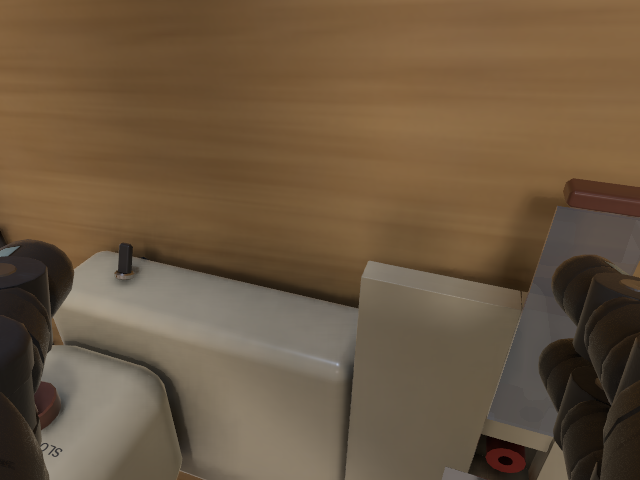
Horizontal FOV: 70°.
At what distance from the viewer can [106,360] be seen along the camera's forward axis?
1.004ft

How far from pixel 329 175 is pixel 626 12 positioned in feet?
0.525

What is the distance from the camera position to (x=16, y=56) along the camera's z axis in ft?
1.008

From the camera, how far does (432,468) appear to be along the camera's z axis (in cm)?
27.5

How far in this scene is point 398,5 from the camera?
0.715 ft

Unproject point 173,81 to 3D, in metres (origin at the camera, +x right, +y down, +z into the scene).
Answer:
(-0.090, -0.097, 0.278)

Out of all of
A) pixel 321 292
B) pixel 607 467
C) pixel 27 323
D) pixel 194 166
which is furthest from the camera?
pixel 321 292

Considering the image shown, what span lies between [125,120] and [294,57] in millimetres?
132

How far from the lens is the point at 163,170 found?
316 millimetres

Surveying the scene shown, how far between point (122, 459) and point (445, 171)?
0.250 meters

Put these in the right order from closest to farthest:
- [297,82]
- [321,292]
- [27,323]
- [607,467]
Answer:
1. [607,467]
2. [27,323]
3. [297,82]
4. [321,292]

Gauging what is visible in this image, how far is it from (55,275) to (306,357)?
0.162 m

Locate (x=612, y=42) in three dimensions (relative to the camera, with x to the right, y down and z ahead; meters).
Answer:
(0.128, -0.086, 0.199)

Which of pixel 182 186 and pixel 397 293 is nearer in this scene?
pixel 397 293

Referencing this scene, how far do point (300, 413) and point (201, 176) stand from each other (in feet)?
0.554

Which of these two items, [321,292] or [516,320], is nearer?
[516,320]

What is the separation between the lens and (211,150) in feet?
0.967

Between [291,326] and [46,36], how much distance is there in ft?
0.798

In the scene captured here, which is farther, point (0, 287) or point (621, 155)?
point (621, 155)

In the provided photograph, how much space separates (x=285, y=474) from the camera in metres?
0.333

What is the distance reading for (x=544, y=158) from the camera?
23.2cm

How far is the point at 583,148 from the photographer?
0.224 metres

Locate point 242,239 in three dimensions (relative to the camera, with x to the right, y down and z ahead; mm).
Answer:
(-55, 0, 325)
